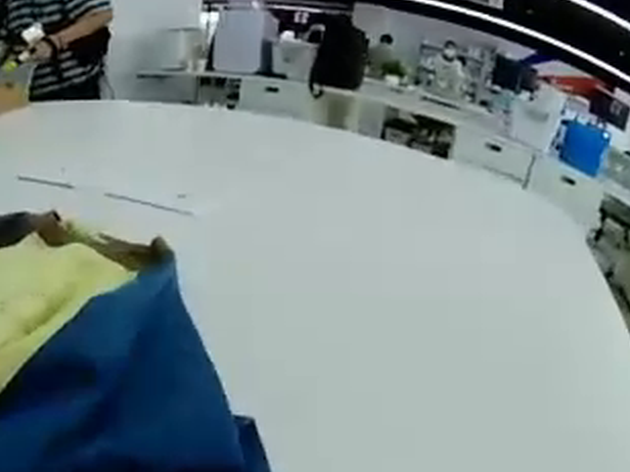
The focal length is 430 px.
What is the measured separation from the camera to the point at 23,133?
703 mm

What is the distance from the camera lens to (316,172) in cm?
57.5

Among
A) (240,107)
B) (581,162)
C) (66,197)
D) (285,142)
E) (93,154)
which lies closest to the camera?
(66,197)

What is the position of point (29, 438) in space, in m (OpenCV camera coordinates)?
(-0.104, 0.069, 0.120)

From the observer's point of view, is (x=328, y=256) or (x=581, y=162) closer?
(x=328, y=256)

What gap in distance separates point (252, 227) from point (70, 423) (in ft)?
0.870

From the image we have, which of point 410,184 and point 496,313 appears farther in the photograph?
point 410,184

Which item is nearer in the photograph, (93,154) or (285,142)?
(93,154)

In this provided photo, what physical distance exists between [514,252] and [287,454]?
0.384 meters

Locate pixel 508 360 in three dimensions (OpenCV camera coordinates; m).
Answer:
(0.135, 0.076, 0.269)

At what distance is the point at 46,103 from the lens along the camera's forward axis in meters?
1.056

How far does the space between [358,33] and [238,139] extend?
190.1 centimetres

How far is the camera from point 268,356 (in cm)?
22.9

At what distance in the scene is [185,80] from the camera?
3005 mm

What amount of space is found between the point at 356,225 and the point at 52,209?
0.301 m

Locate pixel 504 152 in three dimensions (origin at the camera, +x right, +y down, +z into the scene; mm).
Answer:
(935, -466, 2008)

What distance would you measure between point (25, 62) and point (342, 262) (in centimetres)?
154.5

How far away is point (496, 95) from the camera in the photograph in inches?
204.13

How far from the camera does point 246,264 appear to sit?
31.9 cm

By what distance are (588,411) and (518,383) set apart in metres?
0.060

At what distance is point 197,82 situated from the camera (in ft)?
9.907

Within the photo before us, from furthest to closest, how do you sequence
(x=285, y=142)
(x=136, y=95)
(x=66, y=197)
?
(x=136, y=95), (x=285, y=142), (x=66, y=197)

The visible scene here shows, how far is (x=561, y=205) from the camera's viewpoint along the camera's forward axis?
196.7cm
